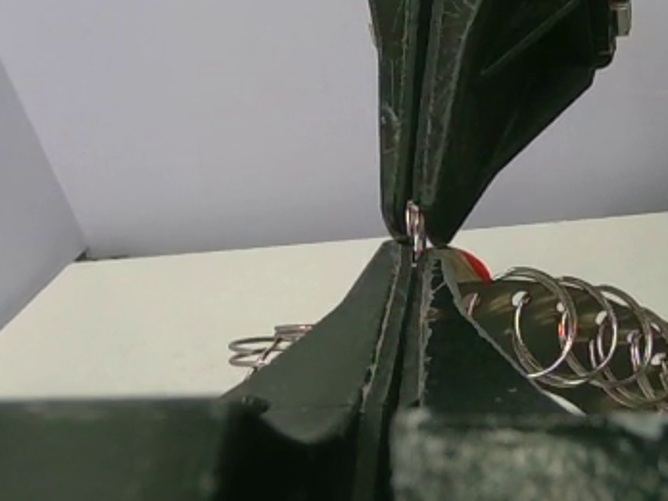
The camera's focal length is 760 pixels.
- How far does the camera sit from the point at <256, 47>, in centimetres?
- 79.3 centimeters
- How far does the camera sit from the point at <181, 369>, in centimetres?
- 70.7 centimeters
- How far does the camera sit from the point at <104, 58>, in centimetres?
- 85.3 centimeters
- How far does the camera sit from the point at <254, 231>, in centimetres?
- 92.4 centimeters
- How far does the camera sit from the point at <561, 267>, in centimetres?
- 67.5 centimeters
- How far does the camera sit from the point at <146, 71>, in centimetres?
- 84.7 centimeters
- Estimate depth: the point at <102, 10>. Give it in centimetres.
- 82.0 centimeters
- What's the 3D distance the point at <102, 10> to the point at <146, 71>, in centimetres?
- 7.7 centimeters
